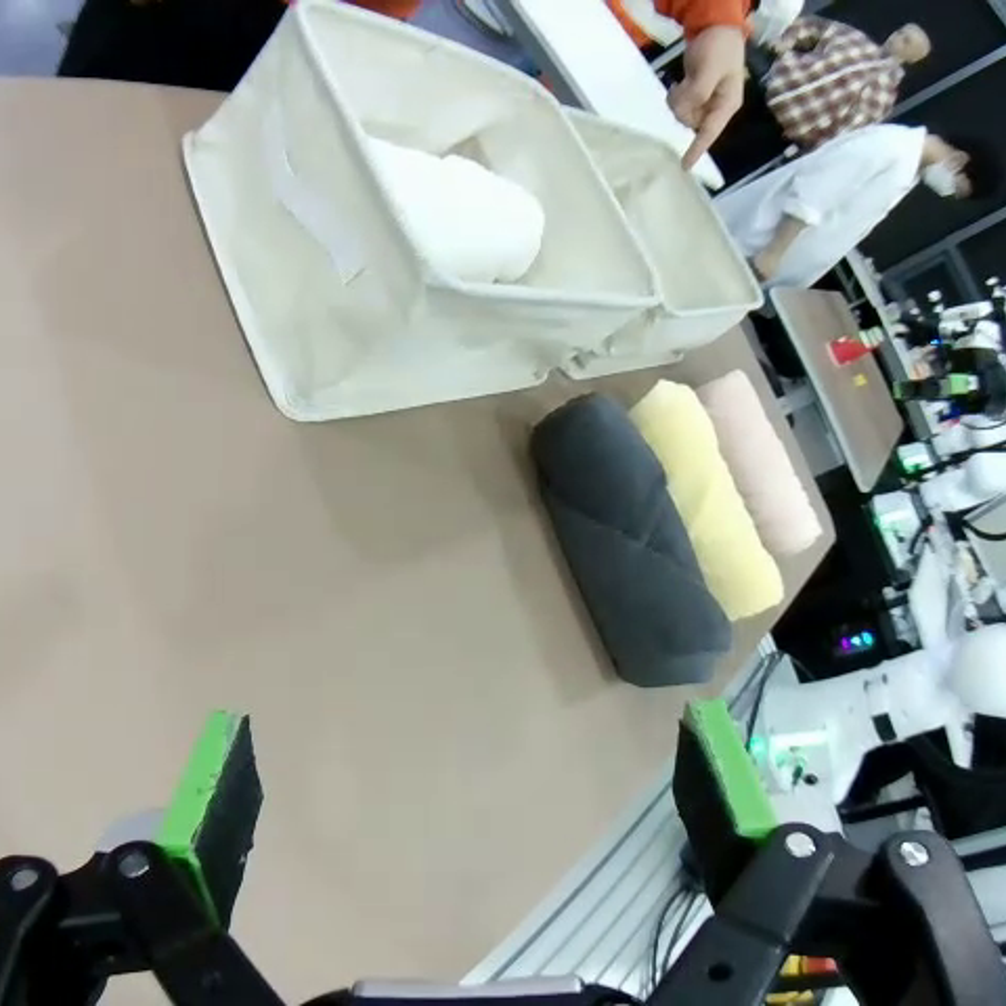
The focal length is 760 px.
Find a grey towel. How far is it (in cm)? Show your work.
Position in the image: (631, 535)
Edge pixels: (565, 405), (686, 683)
Span in the image = sqrt((686 - 565)**2 + (683 - 405)**2) = 303 px
True span ~ 21.4 cm
Depth = focal length * true span / span in the image = 760 * 21.4 / 303 = 53.7 cm
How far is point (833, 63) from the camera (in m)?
2.581
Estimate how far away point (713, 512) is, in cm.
64.0
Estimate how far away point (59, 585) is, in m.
0.303
